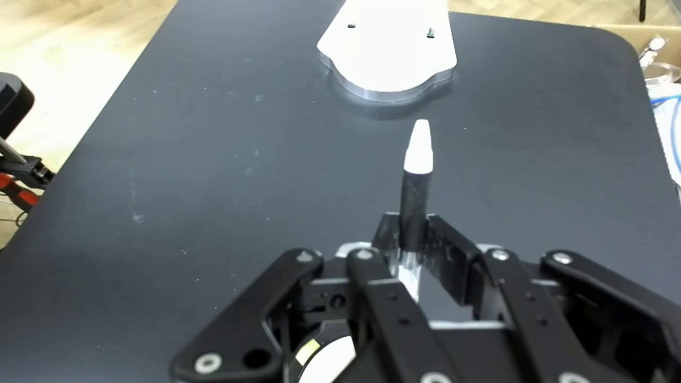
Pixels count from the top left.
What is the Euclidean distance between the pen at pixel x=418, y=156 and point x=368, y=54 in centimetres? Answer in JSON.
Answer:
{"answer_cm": 41}
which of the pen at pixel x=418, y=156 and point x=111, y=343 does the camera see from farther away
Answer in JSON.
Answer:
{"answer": "point x=111, y=343"}
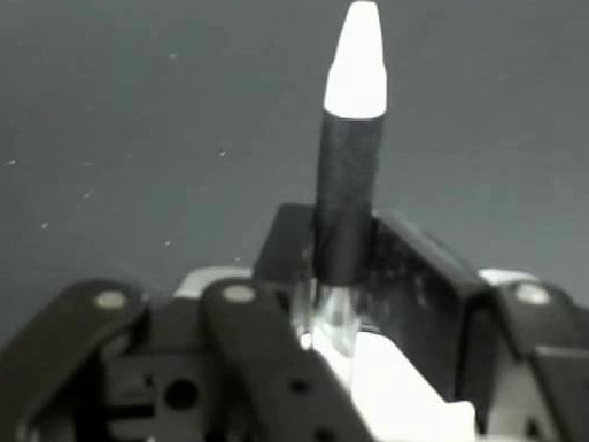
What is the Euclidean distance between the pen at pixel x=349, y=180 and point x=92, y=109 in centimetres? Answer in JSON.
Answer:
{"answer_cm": 26}
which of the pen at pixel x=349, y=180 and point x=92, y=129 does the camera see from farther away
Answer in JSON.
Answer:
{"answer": "point x=92, y=129"}
